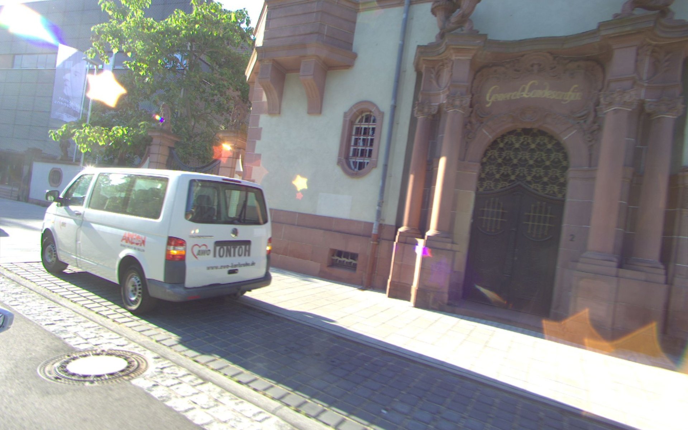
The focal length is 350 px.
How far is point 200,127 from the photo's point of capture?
2248 centimetres

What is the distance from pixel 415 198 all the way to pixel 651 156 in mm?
4059

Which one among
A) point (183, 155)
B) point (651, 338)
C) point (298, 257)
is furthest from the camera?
point (183, 155)

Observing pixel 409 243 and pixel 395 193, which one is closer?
pixel 409 243

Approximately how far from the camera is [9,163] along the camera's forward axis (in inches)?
1199

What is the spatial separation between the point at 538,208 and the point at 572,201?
68 cm

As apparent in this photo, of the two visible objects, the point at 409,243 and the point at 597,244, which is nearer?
the point at 597,244

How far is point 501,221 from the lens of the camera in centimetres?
759

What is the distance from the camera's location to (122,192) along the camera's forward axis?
5.87 metres

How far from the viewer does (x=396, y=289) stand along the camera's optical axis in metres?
7.46

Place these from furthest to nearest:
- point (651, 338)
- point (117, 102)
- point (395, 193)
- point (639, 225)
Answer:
point (117, 102), point (395, 193), point (639, 225), point (651, 338)

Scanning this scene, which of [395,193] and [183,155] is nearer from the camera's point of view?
[395,193]

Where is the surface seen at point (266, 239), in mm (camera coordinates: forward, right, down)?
(5625, -1261, 233)

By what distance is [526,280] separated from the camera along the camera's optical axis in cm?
724

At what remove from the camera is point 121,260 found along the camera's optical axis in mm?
4950

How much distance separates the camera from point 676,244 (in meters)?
5.99

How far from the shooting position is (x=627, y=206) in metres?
6.25

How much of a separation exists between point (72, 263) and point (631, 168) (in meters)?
9.56

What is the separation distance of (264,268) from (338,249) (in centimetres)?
324

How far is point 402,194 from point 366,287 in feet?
7.38

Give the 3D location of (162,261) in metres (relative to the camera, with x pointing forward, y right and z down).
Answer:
(4.44, -2.29, 0.45)

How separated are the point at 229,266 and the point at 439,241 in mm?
3958

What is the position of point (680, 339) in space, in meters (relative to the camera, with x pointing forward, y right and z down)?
(5.78, 5.48, 1.81)
